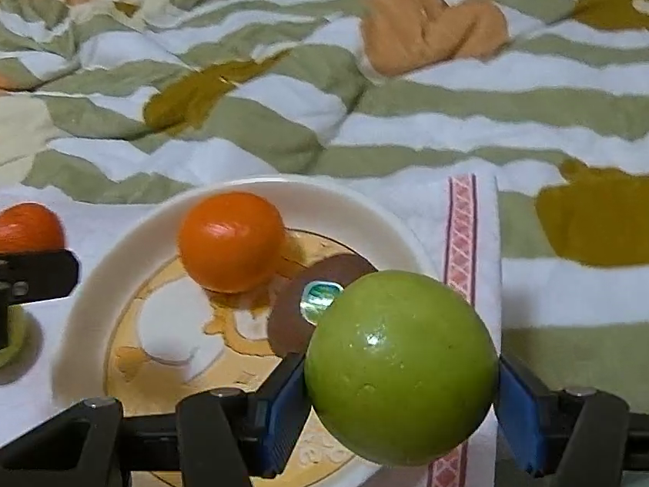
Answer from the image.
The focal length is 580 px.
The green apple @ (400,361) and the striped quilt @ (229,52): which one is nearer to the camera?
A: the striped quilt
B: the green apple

B

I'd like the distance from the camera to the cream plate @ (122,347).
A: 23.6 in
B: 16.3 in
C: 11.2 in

C

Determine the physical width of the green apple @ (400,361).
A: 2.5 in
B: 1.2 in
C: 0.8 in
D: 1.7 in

D

